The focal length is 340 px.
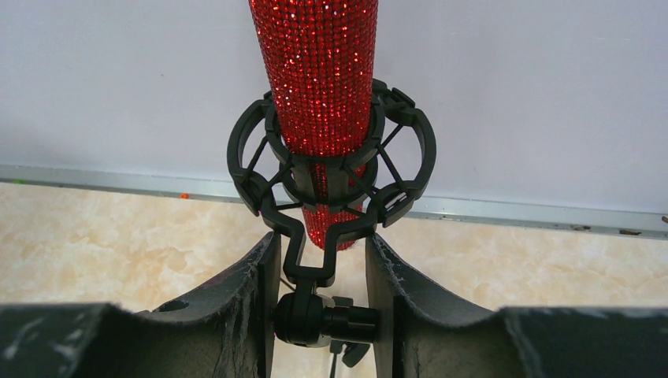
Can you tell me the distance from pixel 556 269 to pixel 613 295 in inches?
2.38

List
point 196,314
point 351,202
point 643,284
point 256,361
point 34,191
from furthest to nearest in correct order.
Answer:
1. point 34,191
2. point 643,284
3. point 351,202
4. point 256,361
5. point 196,314

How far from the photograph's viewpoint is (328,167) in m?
0.133

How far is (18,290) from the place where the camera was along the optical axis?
415mm

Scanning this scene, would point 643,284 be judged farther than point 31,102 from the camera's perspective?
Yes

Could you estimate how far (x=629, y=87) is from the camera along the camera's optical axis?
0.780 ft

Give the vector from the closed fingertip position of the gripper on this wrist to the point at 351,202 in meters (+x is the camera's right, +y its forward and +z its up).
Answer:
(0.012, 0.004, 0.015)

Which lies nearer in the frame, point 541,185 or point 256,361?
point 256,361

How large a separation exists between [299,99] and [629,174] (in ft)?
1.278

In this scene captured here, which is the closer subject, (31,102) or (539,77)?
(539,77)

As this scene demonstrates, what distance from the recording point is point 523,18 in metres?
0.199

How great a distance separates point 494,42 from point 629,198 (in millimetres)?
313

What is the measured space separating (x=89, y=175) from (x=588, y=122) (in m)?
0.603

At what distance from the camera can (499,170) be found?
369 millimetres

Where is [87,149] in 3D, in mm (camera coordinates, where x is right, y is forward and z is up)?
(-318, 433, 54)

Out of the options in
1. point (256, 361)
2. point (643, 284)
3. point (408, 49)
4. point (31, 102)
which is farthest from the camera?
point (643, 284)

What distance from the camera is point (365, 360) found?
361 millimetres

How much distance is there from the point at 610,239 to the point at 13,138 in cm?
74.3

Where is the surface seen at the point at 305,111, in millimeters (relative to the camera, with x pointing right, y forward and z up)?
(-10, 114, 27)

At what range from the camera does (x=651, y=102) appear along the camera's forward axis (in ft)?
0.818

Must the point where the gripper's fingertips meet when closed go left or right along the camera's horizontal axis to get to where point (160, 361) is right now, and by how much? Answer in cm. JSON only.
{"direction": "left", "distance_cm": 2.0}

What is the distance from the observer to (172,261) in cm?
41.7

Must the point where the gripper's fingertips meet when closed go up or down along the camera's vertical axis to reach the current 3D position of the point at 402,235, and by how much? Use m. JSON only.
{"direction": "down", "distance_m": 0.032}

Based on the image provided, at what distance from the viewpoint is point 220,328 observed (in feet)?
0.201

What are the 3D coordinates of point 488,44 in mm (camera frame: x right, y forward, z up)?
(100, 219, 95)

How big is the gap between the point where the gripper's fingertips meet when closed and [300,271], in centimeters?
3.1

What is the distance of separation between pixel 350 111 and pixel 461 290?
329 mm
